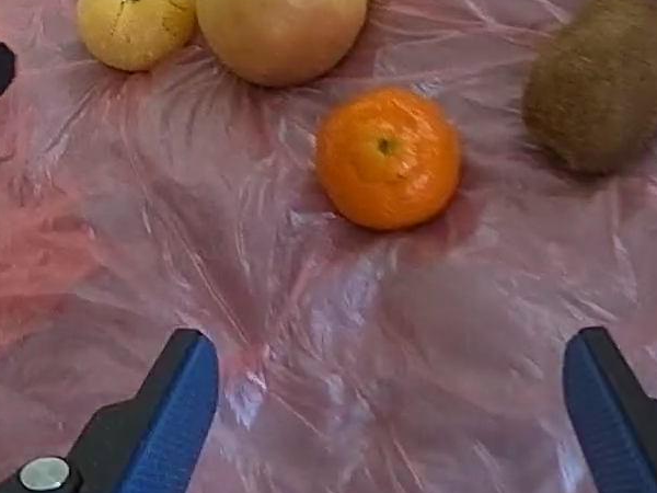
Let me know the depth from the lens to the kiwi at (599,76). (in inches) 8
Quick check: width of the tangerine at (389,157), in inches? 2
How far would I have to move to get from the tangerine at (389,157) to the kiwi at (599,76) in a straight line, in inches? 3
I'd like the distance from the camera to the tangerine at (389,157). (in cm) 20
